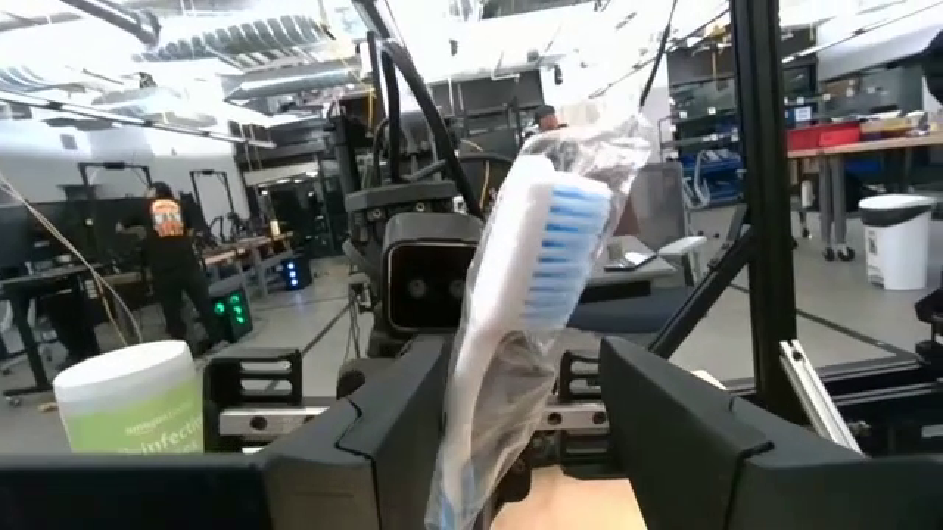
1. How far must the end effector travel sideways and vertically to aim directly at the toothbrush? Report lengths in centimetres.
0.3 cm to the right; 3.9 cm up
